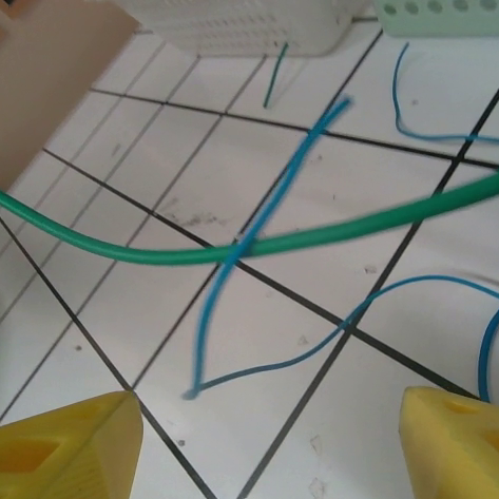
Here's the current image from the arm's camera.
Robot: what's my move to the white basket @ column 204, row 26 in my own frame, on all axes? Use cm. A rough figure will do.
=> left by 5, up by 9 and forward by 32
With respect to the gripper, is the pale green basket @ column 407, row 18 located on the left or on the right?
=> right
How far from the camera would you say the pale green basket @ column 407, row 18 is? Use cm. A rough figure will do.
=> 25
